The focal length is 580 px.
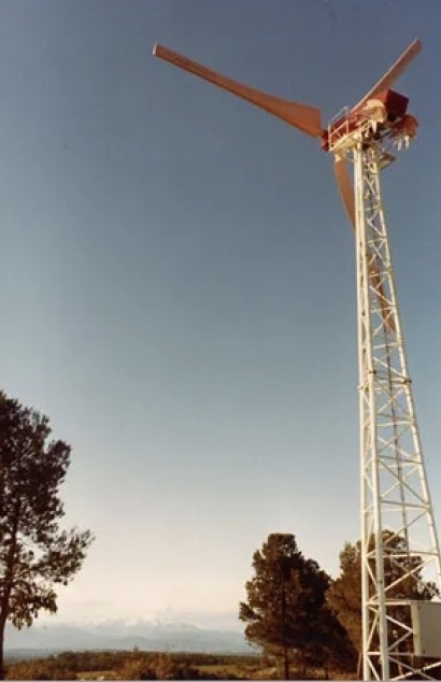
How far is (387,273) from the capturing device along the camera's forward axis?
65.8 ft

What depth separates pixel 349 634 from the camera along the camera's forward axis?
35.5m

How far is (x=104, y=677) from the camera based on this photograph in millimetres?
29062

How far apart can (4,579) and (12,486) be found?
3.22m

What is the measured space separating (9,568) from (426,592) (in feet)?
77.4

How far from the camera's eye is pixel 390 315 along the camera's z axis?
65.2 ft

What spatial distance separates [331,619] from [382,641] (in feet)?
90.2

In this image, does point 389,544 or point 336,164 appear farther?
point 389,544

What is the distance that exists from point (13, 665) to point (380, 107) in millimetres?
28537

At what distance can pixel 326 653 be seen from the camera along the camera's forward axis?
131ft

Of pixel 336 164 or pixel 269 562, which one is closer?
pixel 336 164

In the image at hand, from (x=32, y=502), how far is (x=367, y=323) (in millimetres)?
13825

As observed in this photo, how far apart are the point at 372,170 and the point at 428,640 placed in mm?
15422

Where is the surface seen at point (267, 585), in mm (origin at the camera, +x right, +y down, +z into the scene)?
(3216, 16818, 39969)

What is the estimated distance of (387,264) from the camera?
2014cm

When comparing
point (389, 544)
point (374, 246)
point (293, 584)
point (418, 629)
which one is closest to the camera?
point (418, 629)

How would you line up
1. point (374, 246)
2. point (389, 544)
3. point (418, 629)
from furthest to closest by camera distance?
point (389, 544)
point (374, 246)
point (418, 629)

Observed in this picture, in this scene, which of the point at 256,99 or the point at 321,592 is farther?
the point at 321,592

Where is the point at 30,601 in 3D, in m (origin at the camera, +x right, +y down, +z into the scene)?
(-6.94, 9.53, 21.25)

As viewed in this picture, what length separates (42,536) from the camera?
72.0 ft

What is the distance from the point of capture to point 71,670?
109 ft

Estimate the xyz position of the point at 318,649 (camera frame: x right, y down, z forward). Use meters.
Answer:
(6.68, 20.93, 39.50)

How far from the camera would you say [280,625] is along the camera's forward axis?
39.0 meters
